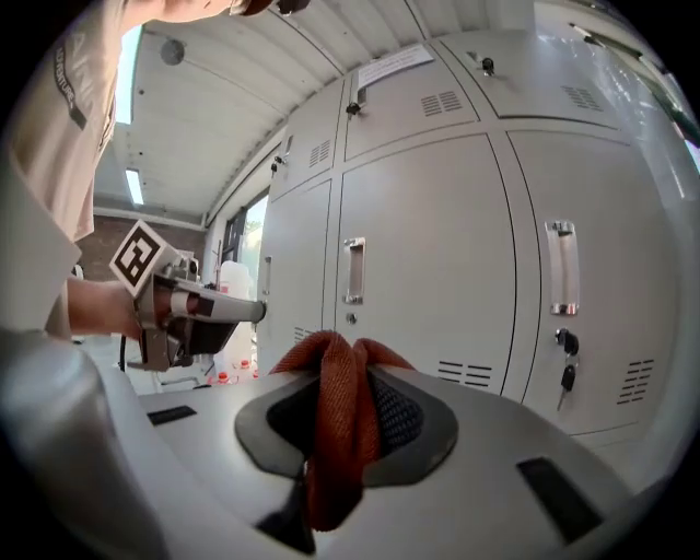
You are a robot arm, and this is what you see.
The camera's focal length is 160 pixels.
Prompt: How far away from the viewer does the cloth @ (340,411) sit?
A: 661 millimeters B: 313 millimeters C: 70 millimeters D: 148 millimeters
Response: C

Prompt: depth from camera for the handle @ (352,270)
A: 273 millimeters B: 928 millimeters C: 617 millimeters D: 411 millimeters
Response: A

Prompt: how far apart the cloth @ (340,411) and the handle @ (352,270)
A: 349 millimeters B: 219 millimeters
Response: B

